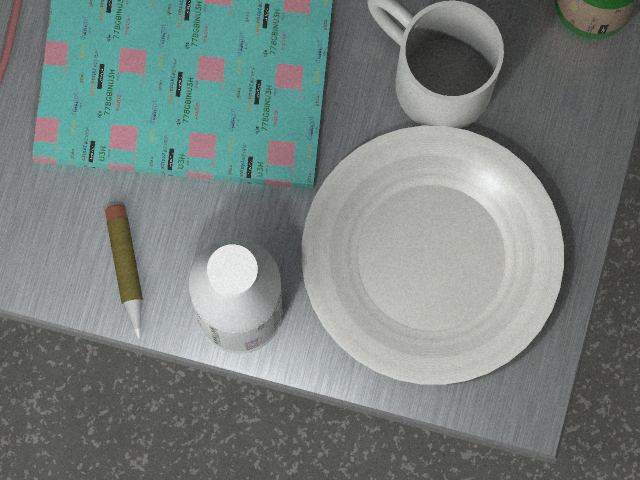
Please compute the straight-line distance between the marker at column 125, row 263 and the book at column 186, row 88.
(1) 0.12 meters (2) 0.26 meters

(1)

the depth at the plate at column 432, row 255?
(1) 0.75 meters (2) 2.35 meters (3) 1.61 meters (4) 1.10 meters

(3)

Taking 0.9 meters as the threshold, is the book at column 186, row 88 beyond it from the camera?
(1) No (2) Yes

(2)

